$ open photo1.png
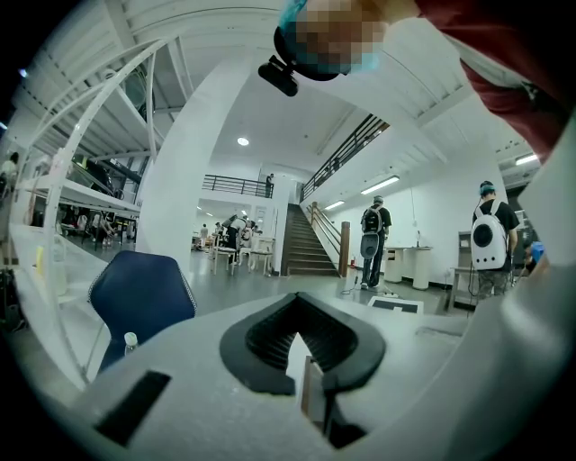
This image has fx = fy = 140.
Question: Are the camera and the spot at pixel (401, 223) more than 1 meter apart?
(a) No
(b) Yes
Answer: (b) Yes

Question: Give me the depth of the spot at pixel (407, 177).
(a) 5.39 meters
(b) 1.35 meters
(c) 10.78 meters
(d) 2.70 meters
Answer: (d) 2.70 meters

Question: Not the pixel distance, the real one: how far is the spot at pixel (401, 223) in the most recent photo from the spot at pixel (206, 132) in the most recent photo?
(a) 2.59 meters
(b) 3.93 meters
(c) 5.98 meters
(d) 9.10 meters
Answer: (b) 3.93 meters

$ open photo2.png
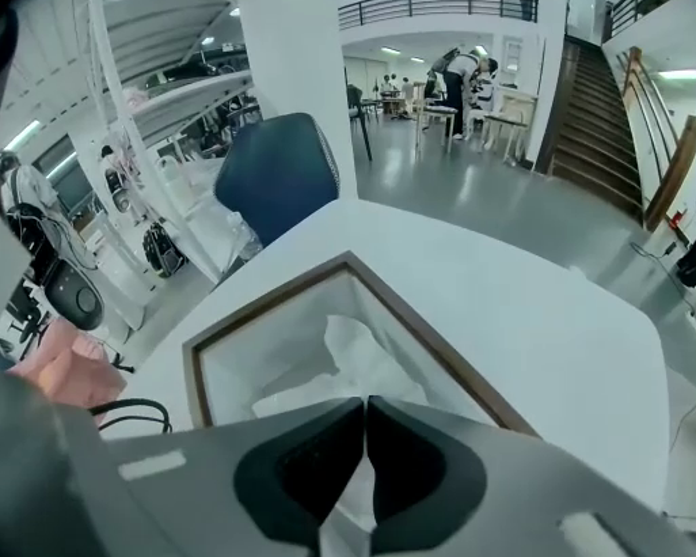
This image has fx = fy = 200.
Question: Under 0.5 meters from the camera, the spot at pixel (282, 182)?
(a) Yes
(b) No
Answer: (b) No

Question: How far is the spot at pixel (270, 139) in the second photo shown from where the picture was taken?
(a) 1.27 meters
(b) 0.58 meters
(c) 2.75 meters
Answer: (b) 0.58 meters

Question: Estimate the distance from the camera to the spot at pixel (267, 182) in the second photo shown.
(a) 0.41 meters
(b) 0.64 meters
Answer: (b) 0.64 meters

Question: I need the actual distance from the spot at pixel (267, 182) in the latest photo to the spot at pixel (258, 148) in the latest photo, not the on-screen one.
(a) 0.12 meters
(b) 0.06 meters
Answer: (a) 0.12 meters

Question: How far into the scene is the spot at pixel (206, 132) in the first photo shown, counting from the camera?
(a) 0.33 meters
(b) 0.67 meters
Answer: (b) 0.67 meters

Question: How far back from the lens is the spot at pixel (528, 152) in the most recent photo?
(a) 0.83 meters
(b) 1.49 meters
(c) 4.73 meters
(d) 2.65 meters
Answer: (b) 1.49 meters

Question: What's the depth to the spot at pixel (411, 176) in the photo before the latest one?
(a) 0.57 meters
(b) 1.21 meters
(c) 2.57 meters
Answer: (c) 2.57 meters

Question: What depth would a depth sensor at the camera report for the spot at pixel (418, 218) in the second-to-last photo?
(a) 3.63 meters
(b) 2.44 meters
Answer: (b) 2.44 meters

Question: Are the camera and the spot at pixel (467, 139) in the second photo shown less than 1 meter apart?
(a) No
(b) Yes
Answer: (a) No

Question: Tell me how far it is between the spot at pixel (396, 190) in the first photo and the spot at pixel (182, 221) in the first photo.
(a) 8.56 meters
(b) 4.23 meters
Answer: (b) 4.23 meters

